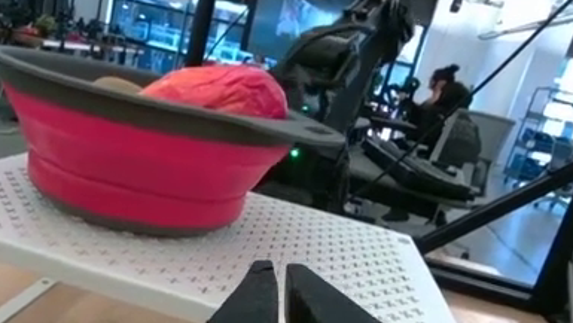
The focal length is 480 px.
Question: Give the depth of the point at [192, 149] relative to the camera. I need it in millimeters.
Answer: 236

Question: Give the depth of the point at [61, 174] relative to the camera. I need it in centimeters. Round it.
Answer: 25

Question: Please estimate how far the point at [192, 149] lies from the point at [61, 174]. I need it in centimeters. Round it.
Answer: 8

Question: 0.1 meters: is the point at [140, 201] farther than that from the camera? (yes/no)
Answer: yes

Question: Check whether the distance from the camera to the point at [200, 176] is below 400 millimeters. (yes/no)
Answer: yes

